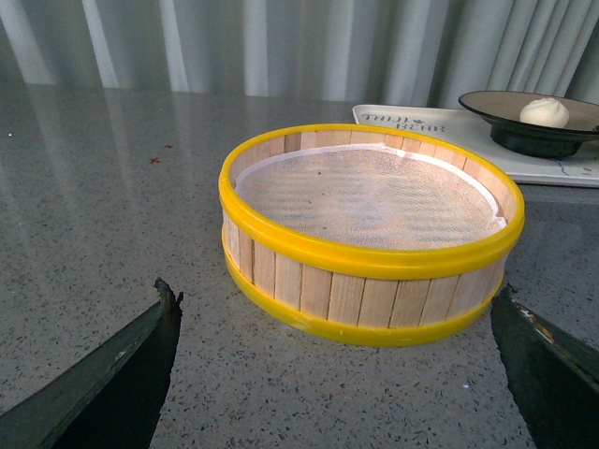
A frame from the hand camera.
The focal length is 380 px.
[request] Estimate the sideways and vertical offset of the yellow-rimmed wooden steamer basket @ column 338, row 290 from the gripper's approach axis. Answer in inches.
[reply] 0.5 in right / 2.4 in down
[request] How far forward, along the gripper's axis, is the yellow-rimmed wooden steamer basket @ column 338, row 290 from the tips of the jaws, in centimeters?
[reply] around 8.3 cm
